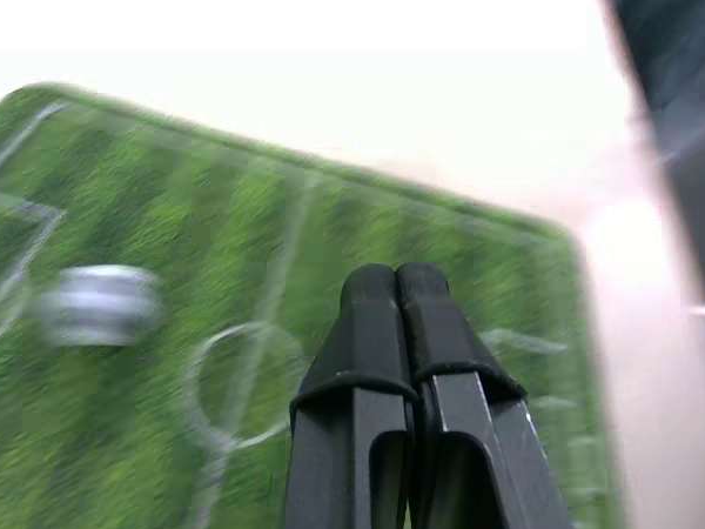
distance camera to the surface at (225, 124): 19.8cm
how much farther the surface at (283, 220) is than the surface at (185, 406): 4.3cm
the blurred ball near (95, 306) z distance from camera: 13.3cm
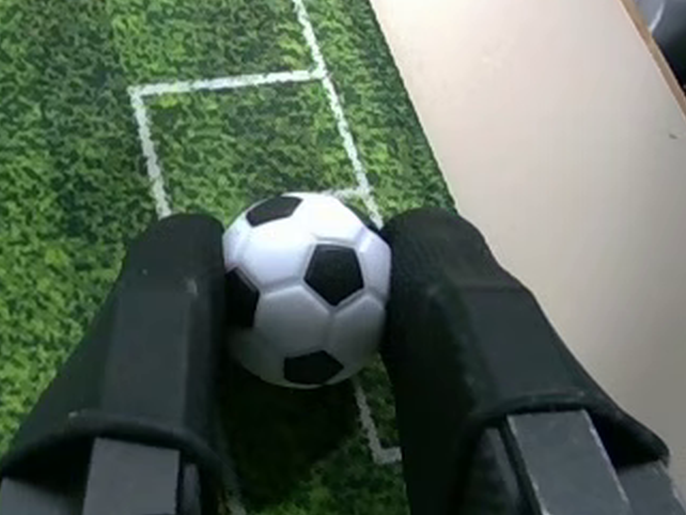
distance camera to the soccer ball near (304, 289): 8.4cm
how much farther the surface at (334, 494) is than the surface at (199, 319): 2.6cm
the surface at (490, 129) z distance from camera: 13.0cm
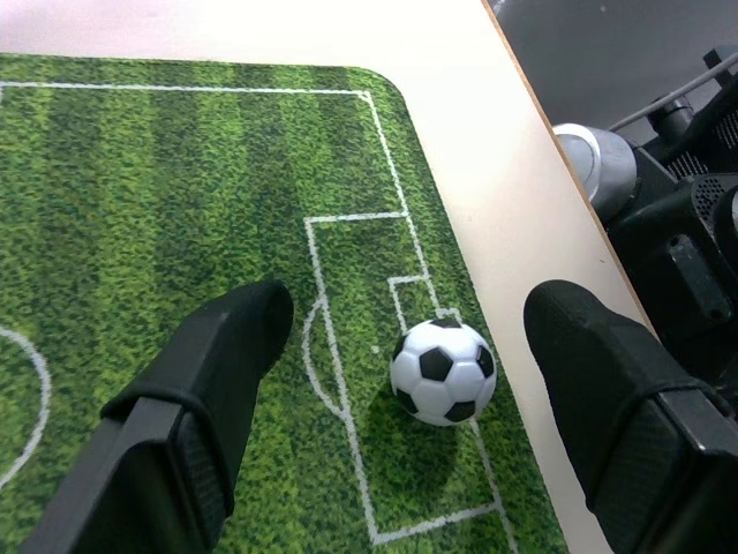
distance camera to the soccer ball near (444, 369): 8.6cm
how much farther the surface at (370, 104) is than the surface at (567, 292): 5.1cm
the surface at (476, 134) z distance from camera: 15.1cm
